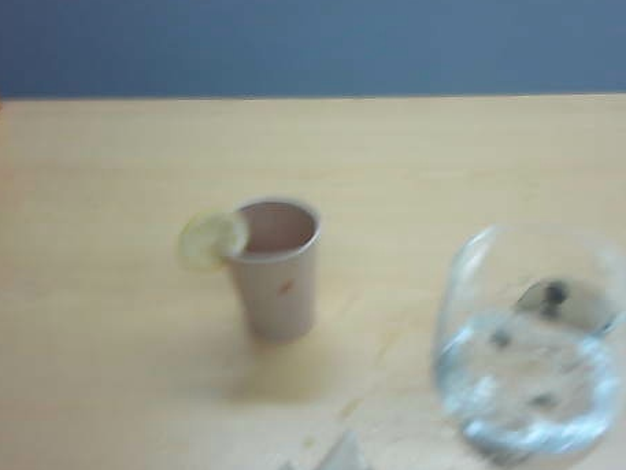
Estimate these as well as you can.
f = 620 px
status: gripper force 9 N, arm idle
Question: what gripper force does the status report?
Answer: The status reports a gripper force of 9 N.

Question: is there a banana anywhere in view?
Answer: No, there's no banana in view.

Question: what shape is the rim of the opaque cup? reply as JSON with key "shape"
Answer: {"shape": "round"}

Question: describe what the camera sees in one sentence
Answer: A slightly blurry view of a pinkish paper cup with a lemon slice on its rim and a clear glass to the right, on a light wood surface with a blue-grey background behind.

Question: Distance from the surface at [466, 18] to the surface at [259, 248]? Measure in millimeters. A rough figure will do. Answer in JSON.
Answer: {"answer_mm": 435}

